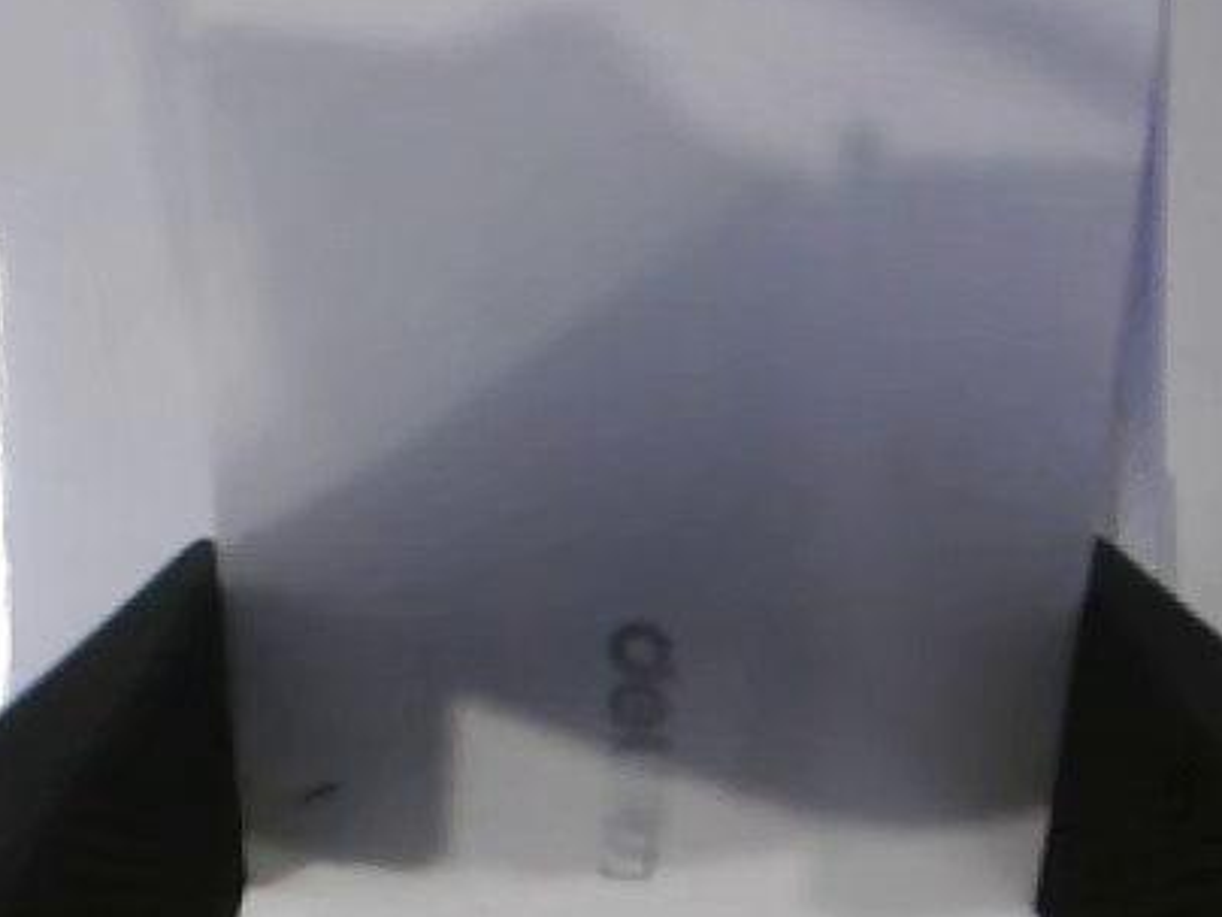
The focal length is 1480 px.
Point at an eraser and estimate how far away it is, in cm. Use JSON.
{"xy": [660, 249], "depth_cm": 9.6}
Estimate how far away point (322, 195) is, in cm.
9.6
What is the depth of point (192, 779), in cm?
9.9
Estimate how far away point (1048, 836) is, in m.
0.11
